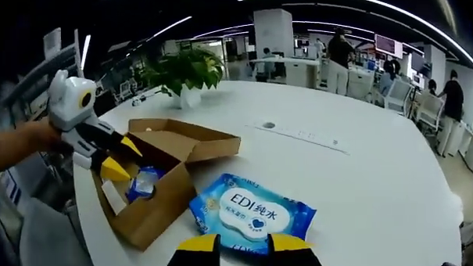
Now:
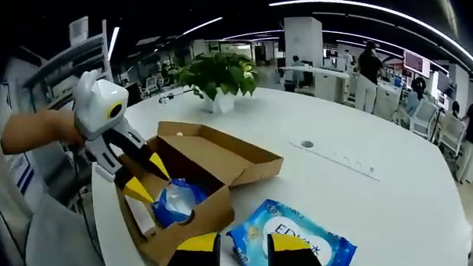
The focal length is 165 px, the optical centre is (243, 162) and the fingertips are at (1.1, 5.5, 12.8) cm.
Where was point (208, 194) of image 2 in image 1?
[167, 171]
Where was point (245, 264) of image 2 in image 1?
[205, 232]
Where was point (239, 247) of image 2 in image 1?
[198, 216]
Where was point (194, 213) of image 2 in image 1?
[155, 188]
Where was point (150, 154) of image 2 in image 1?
[121, 138]
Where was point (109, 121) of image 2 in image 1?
[81, 112]
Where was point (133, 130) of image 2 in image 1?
[103, 122]
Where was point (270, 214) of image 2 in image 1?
[228, 187]
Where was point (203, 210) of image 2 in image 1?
[163, 185]
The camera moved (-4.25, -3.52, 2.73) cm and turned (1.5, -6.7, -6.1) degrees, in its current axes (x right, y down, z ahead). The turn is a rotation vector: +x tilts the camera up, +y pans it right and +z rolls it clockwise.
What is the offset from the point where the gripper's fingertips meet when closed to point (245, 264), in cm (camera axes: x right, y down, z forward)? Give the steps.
In image 1: (205, 232)
Lens distortion: too large to triangulate
Depth ~ 19.0 cm
Right of the camera ~ 0.3 cm
Down from the camera ~ 13.6 cm
From the fingertips = (right, down, depth) - fingertips = (0.3, 13.6, 19.0) - (1.1, 5.5, 12.8) = (-0.8, 8.1, 6.2) cm
Between the fingers? no
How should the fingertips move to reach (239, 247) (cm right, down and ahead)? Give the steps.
In image 1: (198, 216)
Lens distortion: too large to triangulate
Depth ~ 20.2 cm
Right of the camera ~ -0.5 cm
Down from the camera ~ 11.5 cm
From the fingertips = (right, down, depth) - fingertips = (-0.5, 11.5, 20.2) - (1.1, 5.5, 12.8) = (-1.6, 6.0, 7.4) cm
Between the fingers? no
